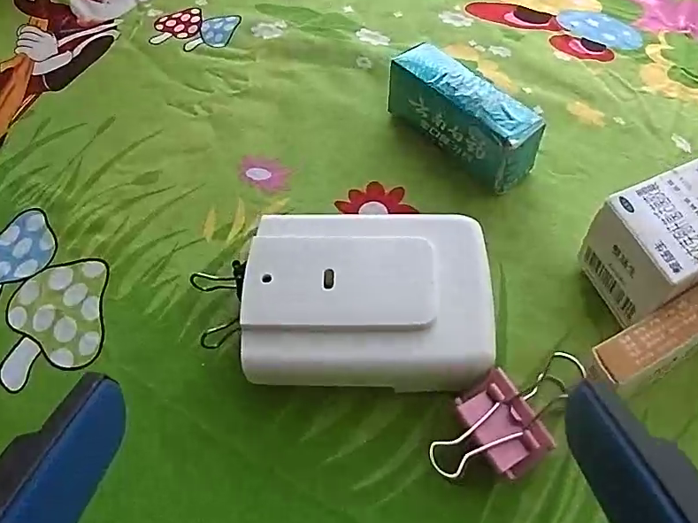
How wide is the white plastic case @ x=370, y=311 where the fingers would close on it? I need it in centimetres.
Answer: I'd say 8.3 centimetres.
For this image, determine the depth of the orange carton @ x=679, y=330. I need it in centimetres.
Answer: Roughly 15.0 centimetres from the viewpoint.
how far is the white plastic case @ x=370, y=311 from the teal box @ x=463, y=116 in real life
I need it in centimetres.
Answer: 9.3 centimetres
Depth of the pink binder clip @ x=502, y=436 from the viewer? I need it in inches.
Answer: Maybe 5.9 inches.
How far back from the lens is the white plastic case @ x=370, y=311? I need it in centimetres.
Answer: Roughly 17.0 centimetres.
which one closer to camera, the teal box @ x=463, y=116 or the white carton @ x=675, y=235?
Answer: It looks like the white carton is nearer.
